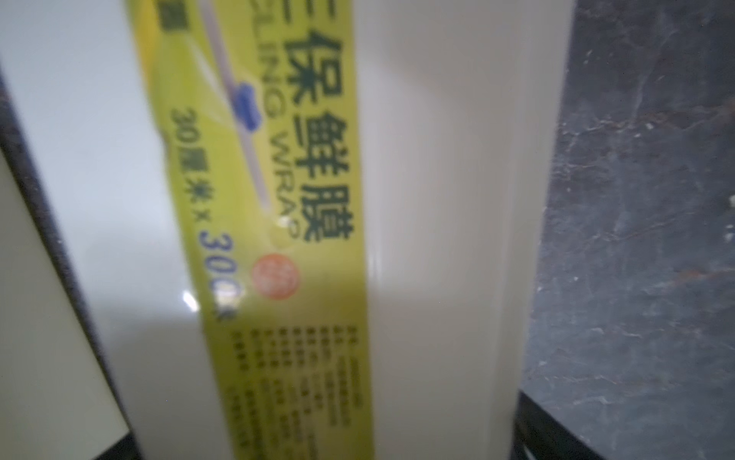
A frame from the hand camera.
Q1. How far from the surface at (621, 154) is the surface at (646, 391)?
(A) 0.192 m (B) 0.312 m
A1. (A)

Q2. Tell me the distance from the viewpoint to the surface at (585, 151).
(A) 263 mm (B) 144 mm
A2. (B)

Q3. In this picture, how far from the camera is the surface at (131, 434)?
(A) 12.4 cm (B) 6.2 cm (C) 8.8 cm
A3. (B)

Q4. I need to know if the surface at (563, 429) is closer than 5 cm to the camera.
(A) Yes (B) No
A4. (B)

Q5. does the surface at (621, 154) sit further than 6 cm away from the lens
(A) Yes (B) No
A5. (A)

